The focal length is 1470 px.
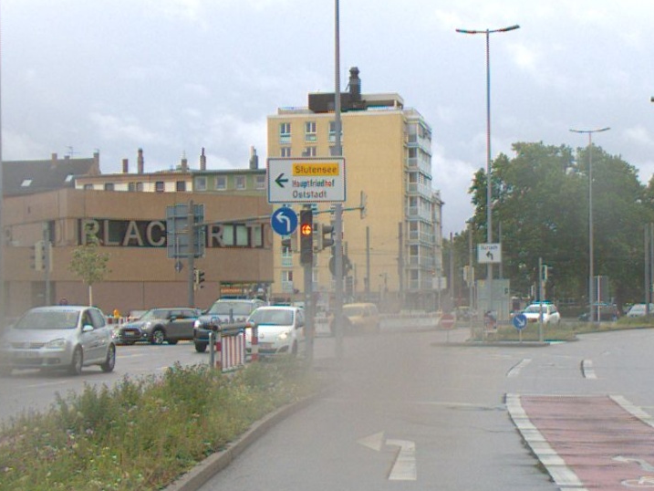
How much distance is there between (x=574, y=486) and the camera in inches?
491

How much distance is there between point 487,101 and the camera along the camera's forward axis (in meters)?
60.0

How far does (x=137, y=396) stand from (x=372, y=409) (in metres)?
5.42

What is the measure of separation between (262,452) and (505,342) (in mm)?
43571

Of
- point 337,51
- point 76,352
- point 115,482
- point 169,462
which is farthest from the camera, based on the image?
point 337,51

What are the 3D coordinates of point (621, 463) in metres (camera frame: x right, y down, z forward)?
(2.97, 2.09, 14.71)

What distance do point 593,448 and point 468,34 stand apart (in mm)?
45357

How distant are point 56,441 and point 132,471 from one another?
3.99 feet

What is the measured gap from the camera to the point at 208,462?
13304mm

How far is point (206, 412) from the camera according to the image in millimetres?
16133

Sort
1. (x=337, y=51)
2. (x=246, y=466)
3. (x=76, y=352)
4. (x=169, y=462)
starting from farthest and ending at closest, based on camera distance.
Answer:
(x=337, y=51) > (x=76, y=352) > (x=246, y=466) > (x=169, y=462)

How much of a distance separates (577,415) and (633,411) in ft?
4.51

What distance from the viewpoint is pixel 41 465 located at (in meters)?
11.4

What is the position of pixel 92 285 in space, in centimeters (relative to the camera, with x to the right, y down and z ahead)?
(-1134, 185, 7146)

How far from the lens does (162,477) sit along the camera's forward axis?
1179 cm

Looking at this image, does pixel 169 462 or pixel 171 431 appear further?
pixel 171 431

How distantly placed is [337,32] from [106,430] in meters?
27.8

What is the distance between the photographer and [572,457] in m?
14.9

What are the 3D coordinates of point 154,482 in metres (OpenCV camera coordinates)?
(-1.34, 1.76, 11.41)

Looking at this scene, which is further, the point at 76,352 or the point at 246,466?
the point at 76,352

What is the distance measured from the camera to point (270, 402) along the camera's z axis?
2005cm

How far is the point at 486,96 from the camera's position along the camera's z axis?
59.7m
